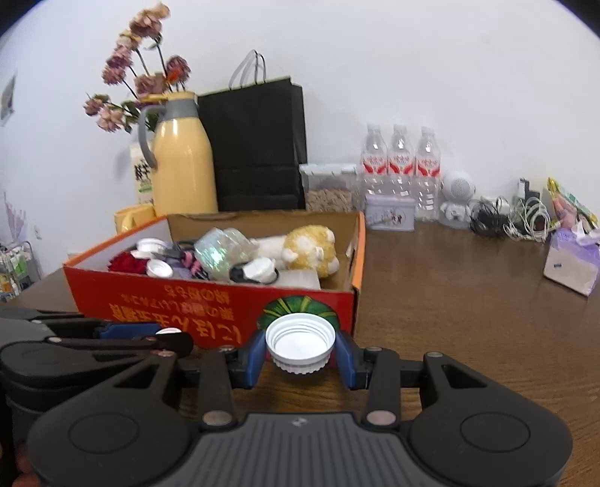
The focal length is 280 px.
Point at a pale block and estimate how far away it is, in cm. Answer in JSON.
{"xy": [300, 279], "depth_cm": 25.0}
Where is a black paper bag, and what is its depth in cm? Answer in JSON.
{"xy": [258, 146], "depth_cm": 56.6}
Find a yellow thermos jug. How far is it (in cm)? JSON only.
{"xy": [182, 165], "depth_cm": 48.3}
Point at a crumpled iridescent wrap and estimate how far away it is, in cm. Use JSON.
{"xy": [221, 249], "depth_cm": 28.6}
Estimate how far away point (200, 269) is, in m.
0.322
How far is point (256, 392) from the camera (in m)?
0.187
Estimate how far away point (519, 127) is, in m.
0.476
